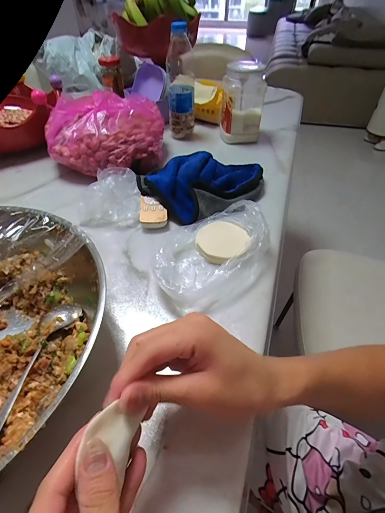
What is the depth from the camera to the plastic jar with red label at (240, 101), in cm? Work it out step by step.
Edges: (246, 60), (240, 143)
Physical size parallel to the image plane ≈ 19.4 cm
Apparent size = √((246 − 240)² + (143 − 60)²) = 83 px
Focal length ≈ 280 px
Distance from the camera = focal length × physical size / apparent size = 280 × 19.4 / 83 = 65.4 cm
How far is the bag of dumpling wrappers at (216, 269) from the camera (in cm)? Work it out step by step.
Edges: (159, 286), (269, 235)
Physical size parallel to the image plane ≈ 17.3 cm
Apparent size = √((269 − 159)² + (286 − 235)²) = 121 px
Distance from the camera = focal length × physical size / apparent size = 280 × 17.3 / 121 = 40.0 cm
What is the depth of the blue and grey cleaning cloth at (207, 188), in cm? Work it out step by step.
Edges: (159, 202), (260, 165)
Physical size parallel to the image plane ≈ 20.2 cm
Apparent size = √((260 − 159)² + (202 − 165)²) = 108 px
Distance from the camera = focal length × physical size / apparent size = 280 × 20.2 / 108 = 52.4 cm
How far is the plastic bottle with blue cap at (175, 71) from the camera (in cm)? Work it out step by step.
Edges: (176, 21), (184, 138)
Physical size parallel to the image plane ≈ 26.4 cm
Apparent size = √((184 − 176)² + (138 − 21)²) = 117 px
Distance from the camera = focal length × physical size / apparent size = 280 × 26.4 / 117 = 63.2 cm
